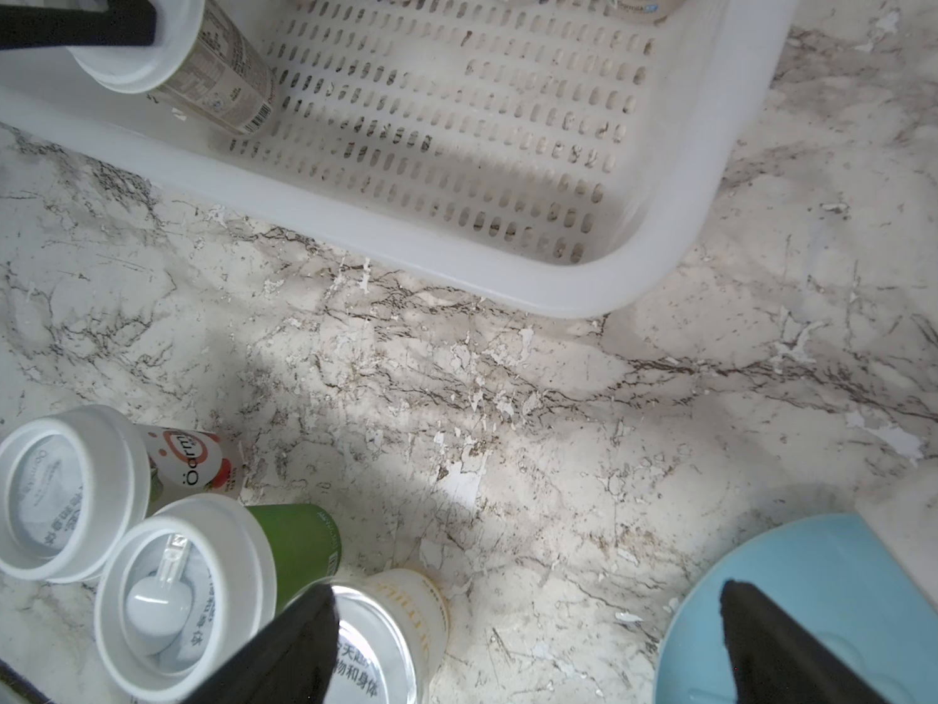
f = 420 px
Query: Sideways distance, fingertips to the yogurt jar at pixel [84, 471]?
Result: left 18.1 centimetres
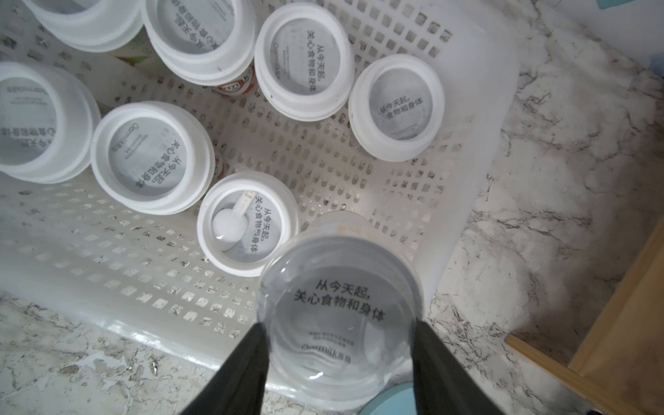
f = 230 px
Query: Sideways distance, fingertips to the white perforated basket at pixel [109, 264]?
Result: left 15.3 centimetres
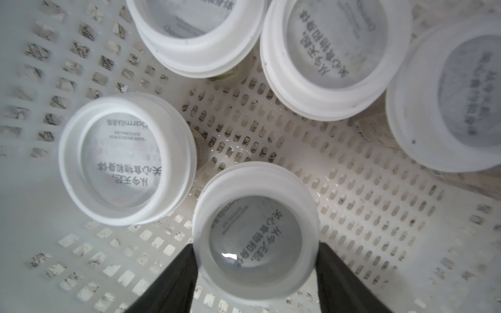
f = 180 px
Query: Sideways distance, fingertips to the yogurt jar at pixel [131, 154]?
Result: left 6.8 centimetres
